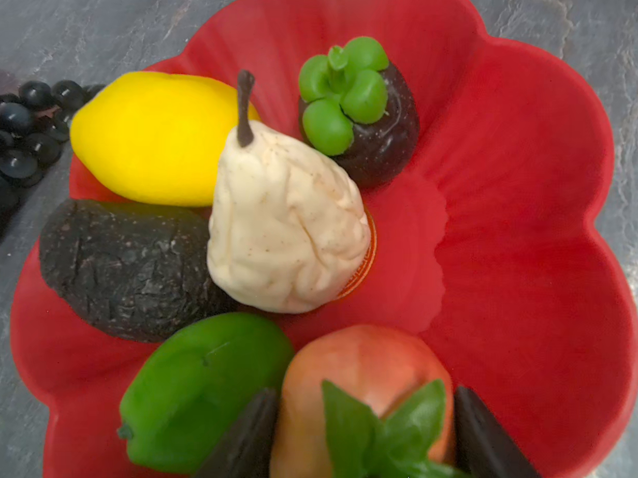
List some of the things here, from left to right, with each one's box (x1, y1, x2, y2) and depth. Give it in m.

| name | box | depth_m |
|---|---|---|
| black avocado | [39, 199, 238, 342] | 0.139 |
| yellow fruit | [70, 72, 237, 207] | 0.148 |
| green mango | [118, 312, 294, 474] | 0.117 |

